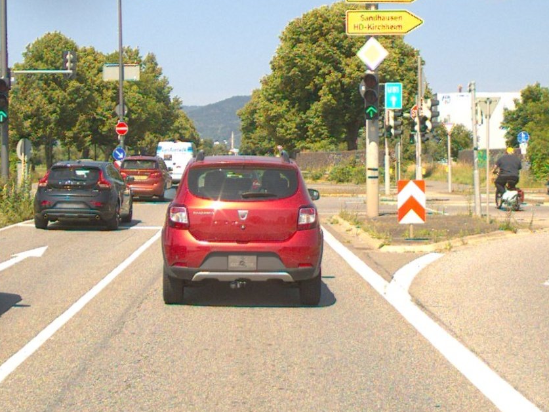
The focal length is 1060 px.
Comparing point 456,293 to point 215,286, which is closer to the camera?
point 215,286

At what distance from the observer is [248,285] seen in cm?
1074

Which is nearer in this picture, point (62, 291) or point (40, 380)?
point (40, 380)

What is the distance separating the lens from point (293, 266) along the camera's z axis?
10.7m

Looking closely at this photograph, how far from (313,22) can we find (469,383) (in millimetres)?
71337

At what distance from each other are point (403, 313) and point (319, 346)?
1997 mm

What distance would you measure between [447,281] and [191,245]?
167 inches

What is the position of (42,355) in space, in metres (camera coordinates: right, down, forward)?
(-1.80, 1.11, 8.24)

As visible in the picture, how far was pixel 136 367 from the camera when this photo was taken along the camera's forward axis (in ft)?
26.0

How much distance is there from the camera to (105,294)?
1188 centimetres

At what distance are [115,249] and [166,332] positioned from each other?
8.58m

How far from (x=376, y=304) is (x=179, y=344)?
3.17 metres

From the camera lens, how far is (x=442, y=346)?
8.87m

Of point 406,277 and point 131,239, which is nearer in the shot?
point 406,277

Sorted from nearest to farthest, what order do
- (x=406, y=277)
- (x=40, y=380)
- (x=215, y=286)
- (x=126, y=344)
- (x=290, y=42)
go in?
(x=40, y=380), (x=126, y=344), (x=215, y=286), (x=406, y=277), (x=290, y=42)

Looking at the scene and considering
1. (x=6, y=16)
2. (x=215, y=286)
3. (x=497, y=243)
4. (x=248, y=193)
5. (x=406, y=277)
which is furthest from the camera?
(x=6, y=16)

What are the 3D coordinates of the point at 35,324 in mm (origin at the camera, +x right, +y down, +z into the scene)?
(-2194, 1036, 9734)

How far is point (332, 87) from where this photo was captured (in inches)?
3025

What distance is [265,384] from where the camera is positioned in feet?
24.5

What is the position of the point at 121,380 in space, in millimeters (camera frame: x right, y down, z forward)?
(-1074, 1158, 7441)

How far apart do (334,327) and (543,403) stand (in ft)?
10.9

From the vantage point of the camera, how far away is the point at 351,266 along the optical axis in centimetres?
1544

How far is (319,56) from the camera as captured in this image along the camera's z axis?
7795 cm
